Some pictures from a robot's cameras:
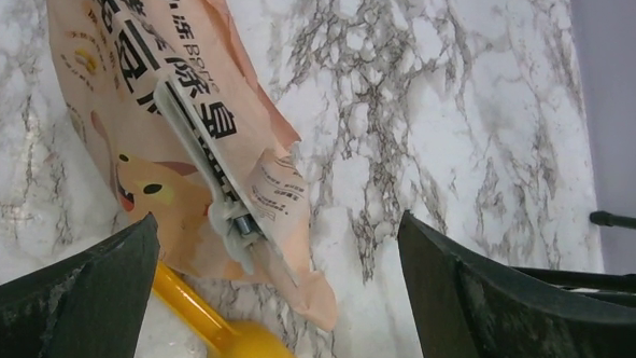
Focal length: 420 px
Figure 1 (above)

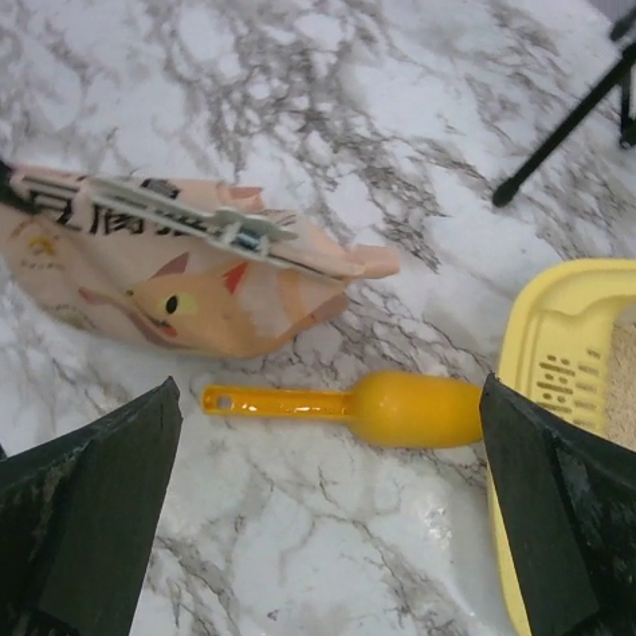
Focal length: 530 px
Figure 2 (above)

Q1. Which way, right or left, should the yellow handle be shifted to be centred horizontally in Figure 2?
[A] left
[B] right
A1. B

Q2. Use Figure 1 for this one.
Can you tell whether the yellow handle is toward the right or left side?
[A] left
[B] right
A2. A

